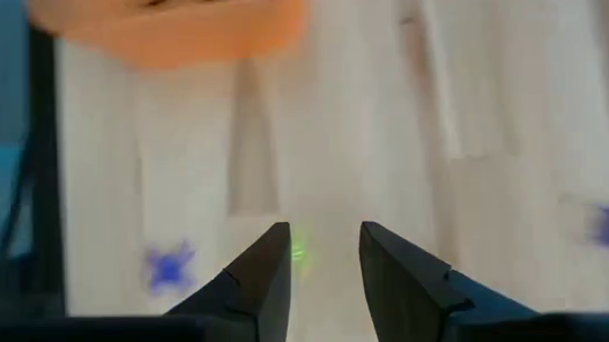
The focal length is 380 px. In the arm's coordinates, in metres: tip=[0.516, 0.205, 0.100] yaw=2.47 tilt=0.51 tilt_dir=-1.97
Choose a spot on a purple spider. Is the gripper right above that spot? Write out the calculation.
Purple spider: at (165, 264)
Going straight down, the gripper lands at: (343, 230)
Error right in the picture: about -0.102 m
Error up in the picture: about -0.020 m
Picture right, in the arm's axes = (cos(yaw), sin(yaw)) = (cos(2.47), sin(2.47)) = (-0.783, 0.622)
Picture up, in the arm's axes = (-sin(yaw), cos(yaw)) = (-0.622, -0.783)
Move = error right * picture right + error up * picture up = -0.102 * (-0.783, 0.622) + (-0.020) * (-0.622, -0.783) = (0.092, -0.048) m
Goal = tip + move = (0.516, 0.205) + (0.092, -0.048) = (0.608, 0.157) m
Length of the move = sqrt(0.092^2 + (-0.048)^2) = 0.104 m
Lined up (within 0.02 m)? 0.104 >= 0.02, so no
